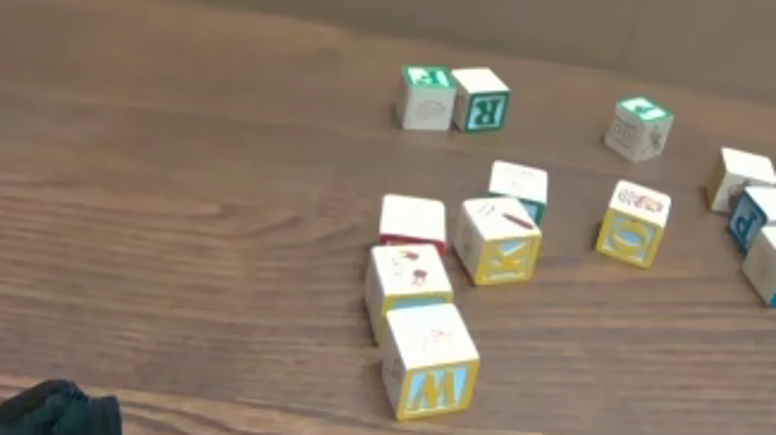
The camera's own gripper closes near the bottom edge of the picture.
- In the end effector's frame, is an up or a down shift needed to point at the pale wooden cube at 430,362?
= down
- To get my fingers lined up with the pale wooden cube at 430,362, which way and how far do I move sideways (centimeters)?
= 1.4 to the left
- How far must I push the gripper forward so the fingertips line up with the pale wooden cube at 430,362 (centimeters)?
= 15.4
